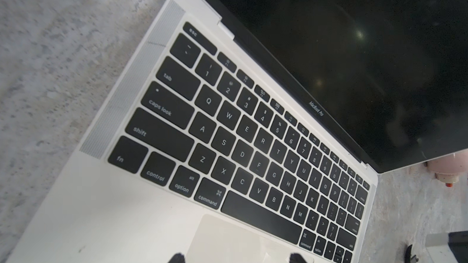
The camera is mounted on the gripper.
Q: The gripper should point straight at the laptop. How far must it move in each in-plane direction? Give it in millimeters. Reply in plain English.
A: 50 millimeters to the right and 54 millimeters up in the tool frame.
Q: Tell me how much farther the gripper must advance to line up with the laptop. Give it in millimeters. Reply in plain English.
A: 125 millimeters forward.
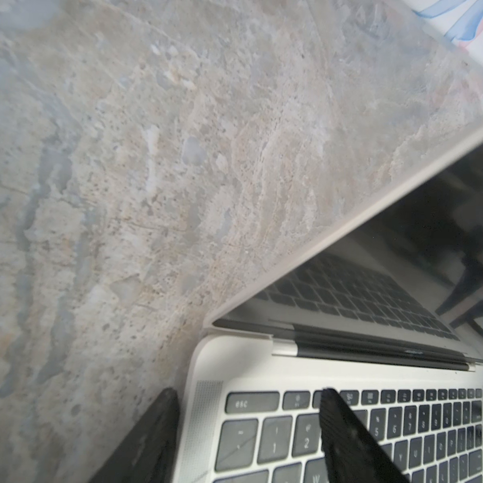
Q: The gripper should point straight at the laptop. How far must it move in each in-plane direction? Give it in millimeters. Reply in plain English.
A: 62 millimeters to the right and 45 millimeters up in the tool frame.
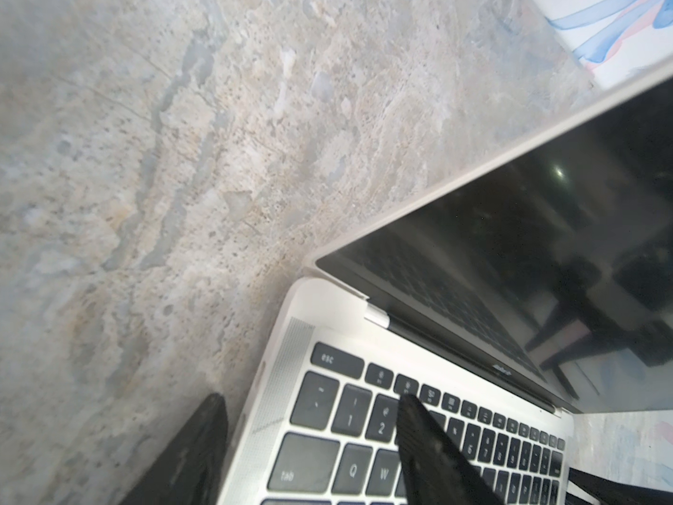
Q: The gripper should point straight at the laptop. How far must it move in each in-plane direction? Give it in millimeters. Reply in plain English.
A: 82 millimeters to the right and 25 millimeters up in the tool frame.
